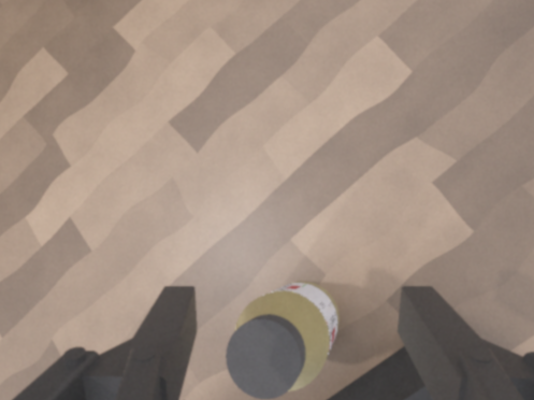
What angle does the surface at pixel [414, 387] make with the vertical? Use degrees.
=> 1
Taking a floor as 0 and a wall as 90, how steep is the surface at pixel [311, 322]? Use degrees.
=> 66
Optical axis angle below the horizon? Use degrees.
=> 75
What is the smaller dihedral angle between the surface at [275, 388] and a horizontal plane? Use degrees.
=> 0
